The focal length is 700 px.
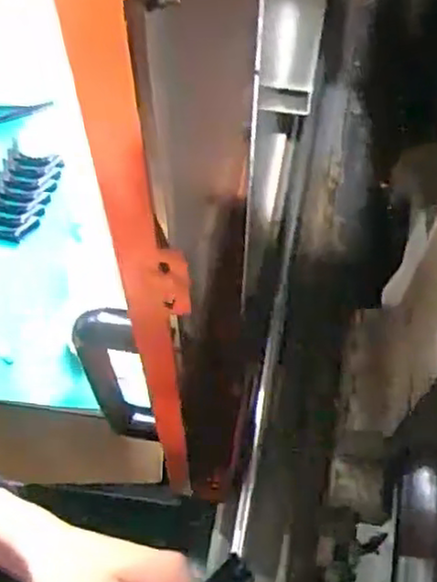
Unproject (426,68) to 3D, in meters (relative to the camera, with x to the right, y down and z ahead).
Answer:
(0.237, -0.253, 0.809)

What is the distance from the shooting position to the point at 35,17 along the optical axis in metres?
1.128

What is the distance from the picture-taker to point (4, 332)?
37.19 inches

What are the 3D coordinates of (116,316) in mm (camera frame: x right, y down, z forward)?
(-62, 16, 430)

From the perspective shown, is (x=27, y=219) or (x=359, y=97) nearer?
(x=359, y=97)

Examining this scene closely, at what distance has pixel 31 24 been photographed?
113.2 cm

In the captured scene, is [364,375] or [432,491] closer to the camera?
[432,491]

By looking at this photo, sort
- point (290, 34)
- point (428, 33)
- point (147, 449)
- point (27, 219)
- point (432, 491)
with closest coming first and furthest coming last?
point (432, 491) → point (290, 34) → point (428, 33) → point (147, 449) → point (27, 219)

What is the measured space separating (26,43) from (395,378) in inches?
33.99

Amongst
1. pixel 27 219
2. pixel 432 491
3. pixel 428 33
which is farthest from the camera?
pixel 27 219

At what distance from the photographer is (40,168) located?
106.1cm

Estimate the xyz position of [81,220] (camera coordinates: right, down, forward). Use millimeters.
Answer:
(-197, -101, 1020)

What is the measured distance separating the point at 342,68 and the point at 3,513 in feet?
2.096

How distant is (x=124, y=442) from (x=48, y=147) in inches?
18.31

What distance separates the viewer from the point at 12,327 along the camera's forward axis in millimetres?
947

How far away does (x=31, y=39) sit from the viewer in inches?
44.57

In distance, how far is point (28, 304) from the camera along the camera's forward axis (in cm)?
95.2

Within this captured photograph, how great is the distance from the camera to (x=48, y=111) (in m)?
1.103

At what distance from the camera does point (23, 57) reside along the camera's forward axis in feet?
3.696

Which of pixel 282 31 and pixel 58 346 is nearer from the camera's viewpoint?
pixel 282 31

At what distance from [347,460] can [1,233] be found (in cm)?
66.6

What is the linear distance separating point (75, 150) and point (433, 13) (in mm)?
539

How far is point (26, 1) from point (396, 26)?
0.625 m
